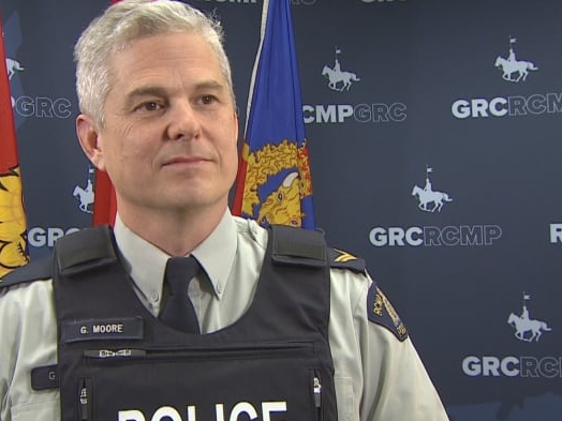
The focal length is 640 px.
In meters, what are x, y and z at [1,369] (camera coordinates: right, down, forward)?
(-0.46, 0.26, 1.02)

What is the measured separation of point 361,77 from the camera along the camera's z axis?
330cm

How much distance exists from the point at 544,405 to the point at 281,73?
1964 millimetres

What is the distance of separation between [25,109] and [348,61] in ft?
5.27

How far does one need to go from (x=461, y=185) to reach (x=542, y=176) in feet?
1.20

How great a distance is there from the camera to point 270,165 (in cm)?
268

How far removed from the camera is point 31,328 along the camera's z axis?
1037 mm

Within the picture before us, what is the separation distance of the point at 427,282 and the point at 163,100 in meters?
2.38

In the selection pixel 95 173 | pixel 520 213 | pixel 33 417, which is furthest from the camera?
pixel 520 213

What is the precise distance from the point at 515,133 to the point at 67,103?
214 centimetres

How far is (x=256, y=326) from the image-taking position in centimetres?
106

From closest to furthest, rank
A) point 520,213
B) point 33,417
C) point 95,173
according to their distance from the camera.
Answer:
point 33,417 < point 95,173 < point 520,213

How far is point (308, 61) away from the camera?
10.8ft

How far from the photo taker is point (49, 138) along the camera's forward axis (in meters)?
2.81

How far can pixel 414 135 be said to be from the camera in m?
3.25

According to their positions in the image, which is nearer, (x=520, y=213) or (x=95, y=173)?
(x=95, y=173)

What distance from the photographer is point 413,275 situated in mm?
3211

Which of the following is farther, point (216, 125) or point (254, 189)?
point (254, 189)

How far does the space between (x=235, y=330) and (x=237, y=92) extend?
2307mm

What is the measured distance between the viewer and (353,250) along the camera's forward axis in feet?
10.6

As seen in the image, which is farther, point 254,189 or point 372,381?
point 254,189

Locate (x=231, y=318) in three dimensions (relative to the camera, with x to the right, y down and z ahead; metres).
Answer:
(-0.09, 0.19, 1.10)

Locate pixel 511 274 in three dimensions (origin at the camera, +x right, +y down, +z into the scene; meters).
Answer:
(1.10, 0.31, 3.14)
